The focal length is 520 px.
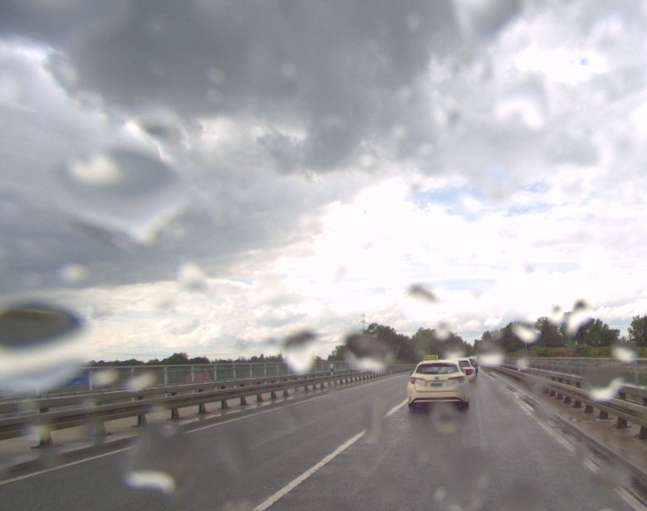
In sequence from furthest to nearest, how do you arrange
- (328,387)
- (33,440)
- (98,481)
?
(328,387) → (33,440) → (98,481)

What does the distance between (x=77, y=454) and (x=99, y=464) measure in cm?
136

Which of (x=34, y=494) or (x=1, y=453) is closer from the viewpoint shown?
(x=34, y=494)

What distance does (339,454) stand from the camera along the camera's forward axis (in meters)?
8.04

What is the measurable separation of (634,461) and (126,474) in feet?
22.5

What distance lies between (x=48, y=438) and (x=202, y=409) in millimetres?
5296

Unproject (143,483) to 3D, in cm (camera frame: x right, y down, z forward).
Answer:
(-217, 282, 694)

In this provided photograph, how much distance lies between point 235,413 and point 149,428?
336 centimetres

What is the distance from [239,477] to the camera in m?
6.89

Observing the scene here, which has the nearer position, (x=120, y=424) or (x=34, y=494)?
(x=34, y=494)

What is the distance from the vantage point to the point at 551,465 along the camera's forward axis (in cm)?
618

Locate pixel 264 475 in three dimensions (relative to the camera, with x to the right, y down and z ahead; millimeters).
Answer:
(-755, 2813, 6868)

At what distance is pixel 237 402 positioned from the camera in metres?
19.0

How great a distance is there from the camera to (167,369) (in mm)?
19890

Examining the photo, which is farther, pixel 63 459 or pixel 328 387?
pixel 328 387

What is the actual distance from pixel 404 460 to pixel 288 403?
38.6 feet

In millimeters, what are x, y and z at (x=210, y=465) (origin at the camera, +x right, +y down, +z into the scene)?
(-1572, 2971, 7789)

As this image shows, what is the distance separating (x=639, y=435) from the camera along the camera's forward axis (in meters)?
7.28

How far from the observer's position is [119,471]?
7.83 metres

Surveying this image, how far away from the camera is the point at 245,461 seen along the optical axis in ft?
25.5

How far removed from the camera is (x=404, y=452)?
7948 mm

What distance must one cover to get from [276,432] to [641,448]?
714 centimetres

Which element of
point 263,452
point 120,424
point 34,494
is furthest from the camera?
point 120,424
